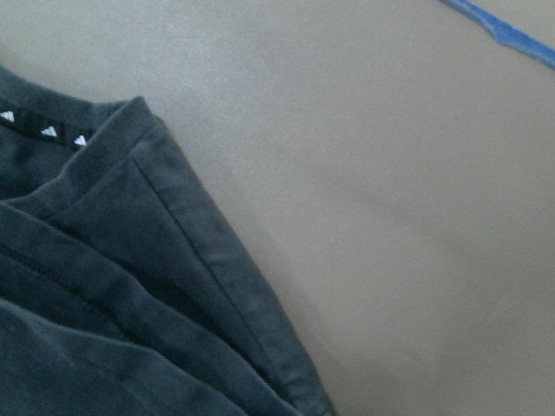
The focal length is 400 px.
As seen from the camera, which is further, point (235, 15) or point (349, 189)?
point (235, 15)

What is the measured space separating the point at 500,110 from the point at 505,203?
3.8cm

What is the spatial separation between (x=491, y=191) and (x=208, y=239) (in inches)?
4.49

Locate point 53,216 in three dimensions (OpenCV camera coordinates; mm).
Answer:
(-98, 4, 175)

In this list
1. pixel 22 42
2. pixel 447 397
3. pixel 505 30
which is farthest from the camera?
pixel 22 42

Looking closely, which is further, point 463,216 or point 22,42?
point 22,42

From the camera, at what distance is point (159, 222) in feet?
0.559

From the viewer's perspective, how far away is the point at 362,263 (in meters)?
0.158

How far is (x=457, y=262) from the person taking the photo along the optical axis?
0.503 ft

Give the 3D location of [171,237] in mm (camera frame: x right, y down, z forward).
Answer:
(-45, 13, 168)

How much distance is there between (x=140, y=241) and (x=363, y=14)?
13.8 centimetres

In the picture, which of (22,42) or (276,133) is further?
(22,42)

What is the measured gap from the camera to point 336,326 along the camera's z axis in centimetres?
15.5

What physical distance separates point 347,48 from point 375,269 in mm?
96

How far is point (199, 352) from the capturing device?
0.524 feet

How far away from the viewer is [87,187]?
175 millimetres

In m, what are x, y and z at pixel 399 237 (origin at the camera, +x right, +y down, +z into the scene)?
(0.047, 0.012, 0.158)

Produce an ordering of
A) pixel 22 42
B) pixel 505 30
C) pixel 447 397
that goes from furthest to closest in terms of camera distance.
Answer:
pixel 22 42
pixel 505 30
pixel 447 397

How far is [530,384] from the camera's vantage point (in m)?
0.143

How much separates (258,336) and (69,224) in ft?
0.313

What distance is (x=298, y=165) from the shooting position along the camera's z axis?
16.8cm

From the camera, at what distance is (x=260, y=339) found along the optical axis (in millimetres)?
157

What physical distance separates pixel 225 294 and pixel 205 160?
2.26 inches
